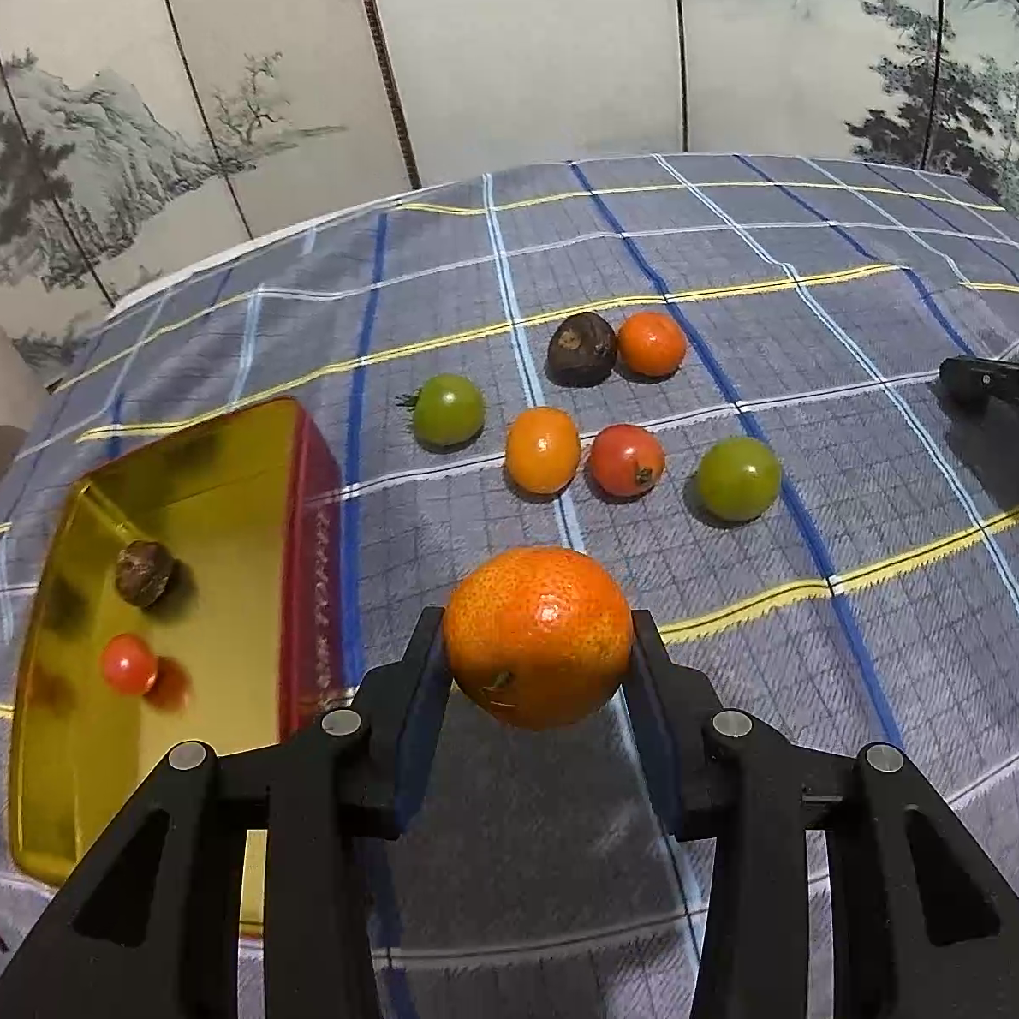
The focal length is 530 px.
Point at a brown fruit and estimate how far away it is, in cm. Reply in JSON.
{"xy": [581, 348], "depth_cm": 27.2}
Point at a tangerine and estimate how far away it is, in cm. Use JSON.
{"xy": [650, 343], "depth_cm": 26.3}
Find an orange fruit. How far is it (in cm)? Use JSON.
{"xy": [543, 448], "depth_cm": 22.3}
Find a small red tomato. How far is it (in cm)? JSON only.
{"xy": [128, 662], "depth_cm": 18.3}
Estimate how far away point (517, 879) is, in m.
0.142
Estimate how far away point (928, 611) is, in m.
0.176
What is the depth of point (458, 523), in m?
0.238
